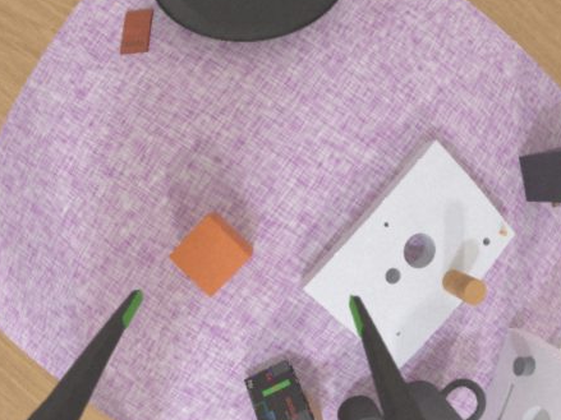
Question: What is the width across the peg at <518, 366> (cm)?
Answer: 2.2cm

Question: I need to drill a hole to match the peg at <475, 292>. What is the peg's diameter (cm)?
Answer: 2.5cm

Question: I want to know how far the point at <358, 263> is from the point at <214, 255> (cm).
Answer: 13.5cm

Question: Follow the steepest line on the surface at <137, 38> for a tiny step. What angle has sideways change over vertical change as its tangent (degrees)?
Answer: 90°

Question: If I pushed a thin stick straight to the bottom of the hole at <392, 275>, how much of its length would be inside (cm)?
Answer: 1.9cm

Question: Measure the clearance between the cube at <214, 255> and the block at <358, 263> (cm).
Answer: 5.8cm

